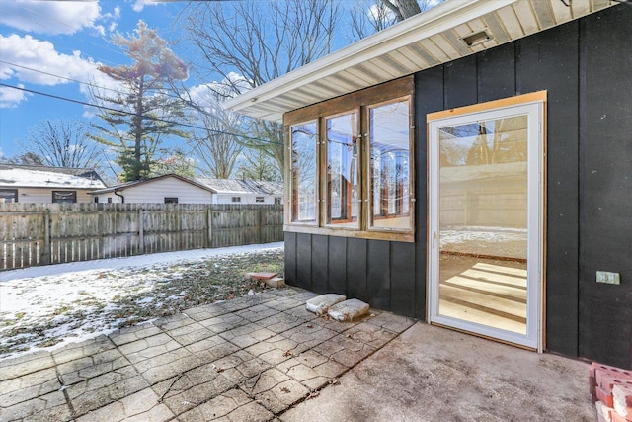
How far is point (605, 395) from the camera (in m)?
1.575
